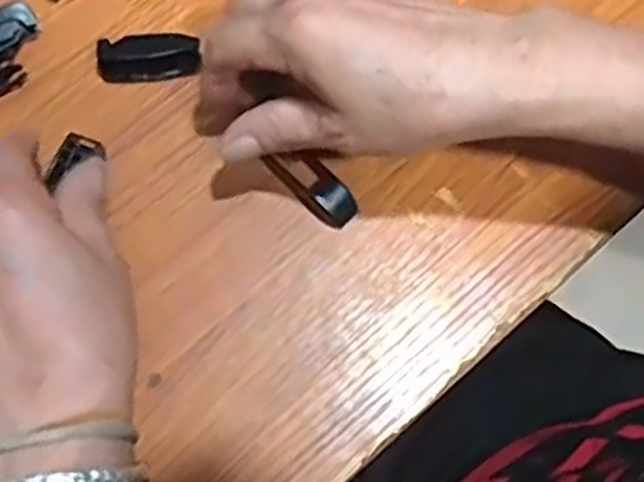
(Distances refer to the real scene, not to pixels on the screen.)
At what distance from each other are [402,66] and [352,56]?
0.062ft

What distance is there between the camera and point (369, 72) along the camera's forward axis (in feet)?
0.993

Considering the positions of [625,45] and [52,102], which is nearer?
[625,45]

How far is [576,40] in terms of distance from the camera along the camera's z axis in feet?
0.997

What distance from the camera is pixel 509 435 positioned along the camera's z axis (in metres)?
0.489

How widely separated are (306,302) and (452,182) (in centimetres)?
9.2

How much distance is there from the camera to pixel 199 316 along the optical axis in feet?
1.227

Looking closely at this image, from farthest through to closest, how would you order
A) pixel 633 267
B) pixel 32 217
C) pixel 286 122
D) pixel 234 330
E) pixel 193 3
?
pixel 633 267
pixel 193 3
pixel 234 330
pixel 286 122
pixel 32 217

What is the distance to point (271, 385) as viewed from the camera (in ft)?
1.198

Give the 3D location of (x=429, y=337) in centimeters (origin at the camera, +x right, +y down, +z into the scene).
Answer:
(4.8, 4.3, 37.4)

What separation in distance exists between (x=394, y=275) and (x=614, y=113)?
123 mm

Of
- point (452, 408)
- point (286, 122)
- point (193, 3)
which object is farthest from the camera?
point (452, 408)

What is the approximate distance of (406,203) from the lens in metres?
0.393

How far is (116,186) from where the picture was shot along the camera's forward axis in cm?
38.7

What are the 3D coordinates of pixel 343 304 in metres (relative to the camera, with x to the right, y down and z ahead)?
(0.009, 0.028, 0.375)

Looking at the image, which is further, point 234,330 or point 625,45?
point 234,330

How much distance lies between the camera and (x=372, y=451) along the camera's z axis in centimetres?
35.9

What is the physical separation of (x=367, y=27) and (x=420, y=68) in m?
0.025

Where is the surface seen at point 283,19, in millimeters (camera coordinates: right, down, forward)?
(-14, -84, 310)

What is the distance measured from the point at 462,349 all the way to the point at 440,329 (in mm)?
13

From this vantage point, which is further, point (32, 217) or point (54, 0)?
point (54, 0)

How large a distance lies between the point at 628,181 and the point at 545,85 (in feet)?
0.388

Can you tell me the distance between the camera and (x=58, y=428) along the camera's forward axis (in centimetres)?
27.1
